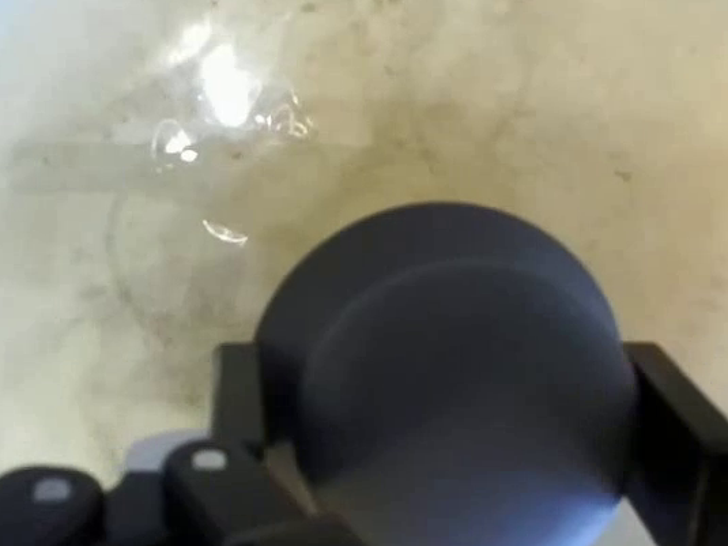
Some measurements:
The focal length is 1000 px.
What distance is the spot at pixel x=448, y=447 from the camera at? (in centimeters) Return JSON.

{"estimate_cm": 15.1}

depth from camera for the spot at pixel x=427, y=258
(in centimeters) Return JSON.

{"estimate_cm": 15.5}

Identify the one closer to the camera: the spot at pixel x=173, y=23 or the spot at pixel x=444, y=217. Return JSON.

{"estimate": "spot at pixel x=444, y=217"}

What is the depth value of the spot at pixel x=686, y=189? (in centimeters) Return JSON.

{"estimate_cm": 26.0}

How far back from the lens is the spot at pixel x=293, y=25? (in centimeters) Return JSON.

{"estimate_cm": 24.9}

